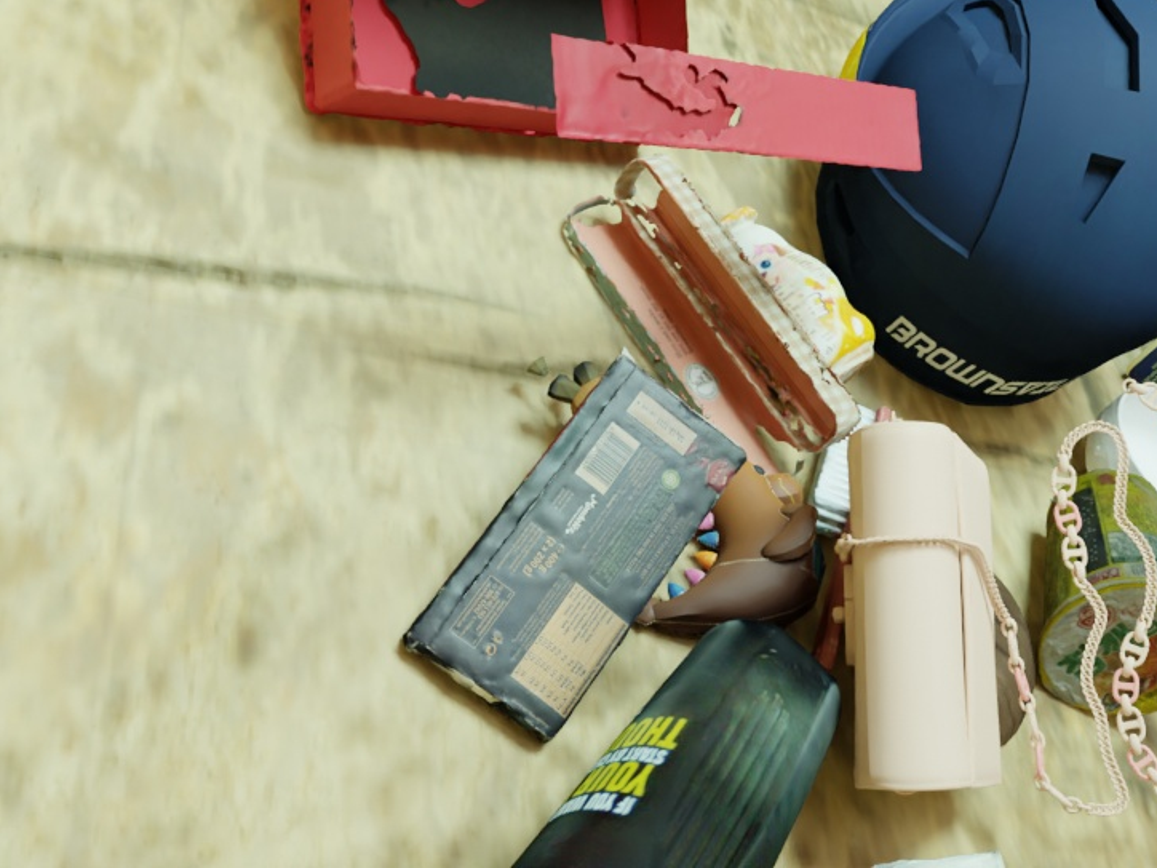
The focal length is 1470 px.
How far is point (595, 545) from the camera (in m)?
0.61
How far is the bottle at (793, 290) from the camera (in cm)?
79.4
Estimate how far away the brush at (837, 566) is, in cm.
73.5
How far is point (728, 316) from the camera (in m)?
0.73
